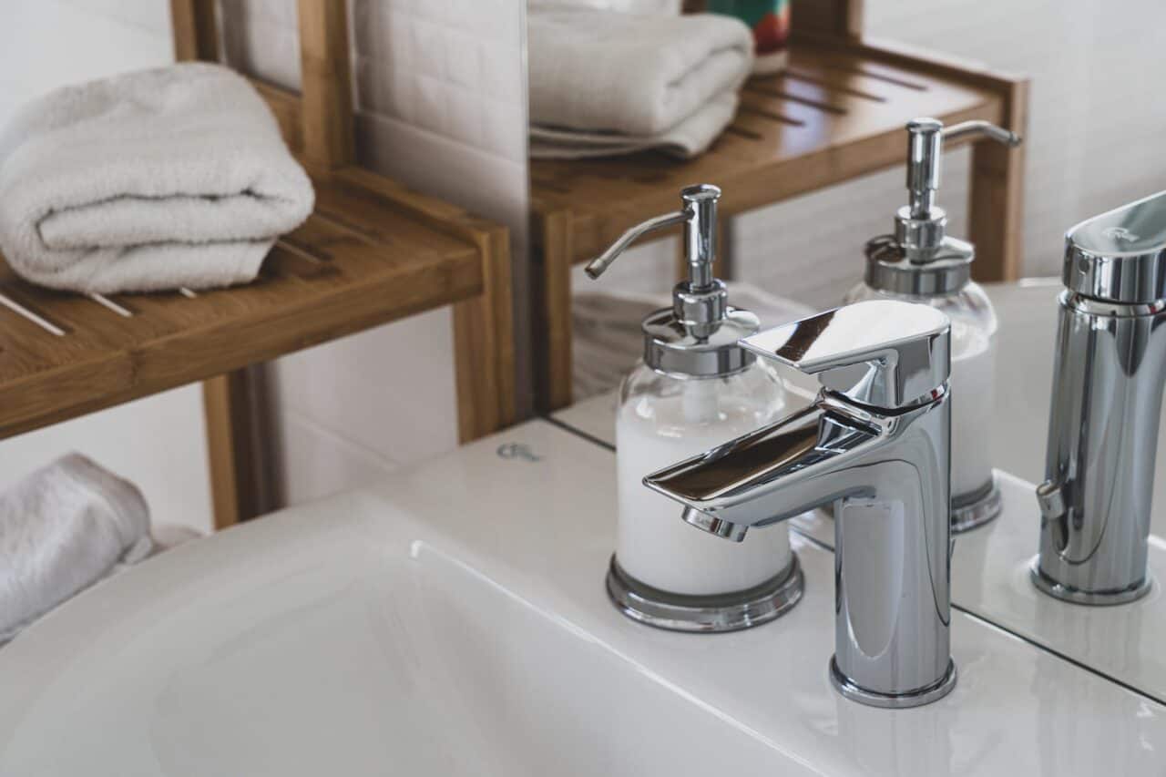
The real-world width of the soap dispenser at (681, 426) is close to 7.0 centimeters.
The real-world width of the faucet lever at (866, 347) is close to 3.8 centimeters.
Along the camera's viewing axis, the soap dispenser at (681, 426) is 95.8 centimeters out.
